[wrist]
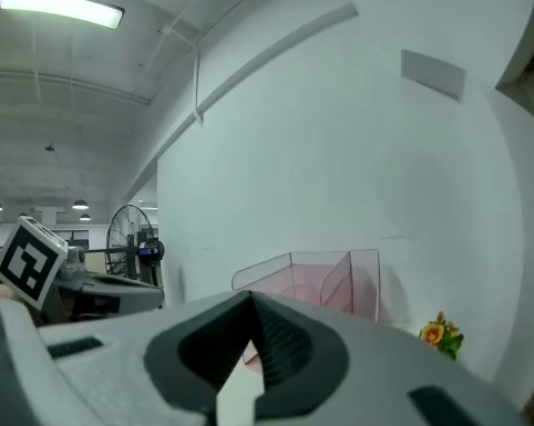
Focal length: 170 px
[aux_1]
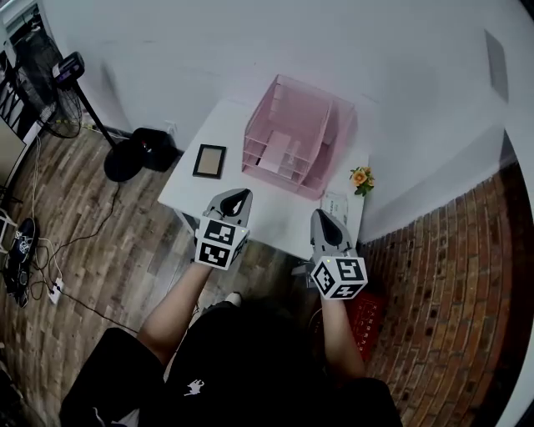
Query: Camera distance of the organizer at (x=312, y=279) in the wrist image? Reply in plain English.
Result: Roughly 0.594 m.
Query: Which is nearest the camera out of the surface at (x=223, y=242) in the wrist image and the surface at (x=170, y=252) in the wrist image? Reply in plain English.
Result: The surface at (x=223, y=242) in the wrist image, it seems.
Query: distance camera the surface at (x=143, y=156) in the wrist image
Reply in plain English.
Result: Estimated at 2.023 m.
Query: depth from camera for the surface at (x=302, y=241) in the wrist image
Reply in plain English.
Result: It's about 0.671 m away.
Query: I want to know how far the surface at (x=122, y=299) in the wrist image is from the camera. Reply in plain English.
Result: It's 0.134 m away.
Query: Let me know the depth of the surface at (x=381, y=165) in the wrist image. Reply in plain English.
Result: Maybe 0.501 m.
